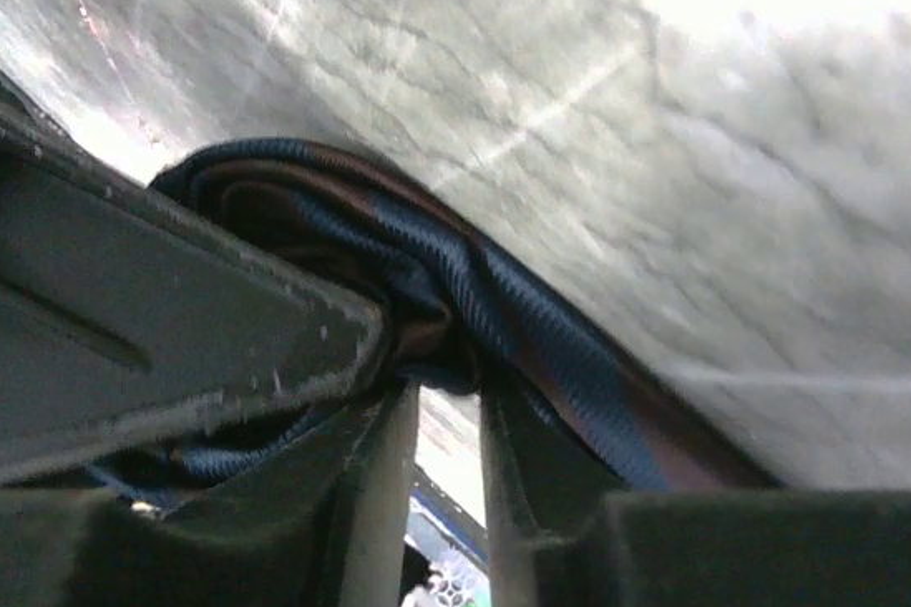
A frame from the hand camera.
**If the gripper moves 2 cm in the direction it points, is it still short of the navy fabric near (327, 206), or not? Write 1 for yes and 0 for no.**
0

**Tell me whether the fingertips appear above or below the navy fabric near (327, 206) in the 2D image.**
The fingertips appear below the navy fabric near (327, 206) in the 2D image.

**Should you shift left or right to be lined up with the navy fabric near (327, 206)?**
I'd say left.

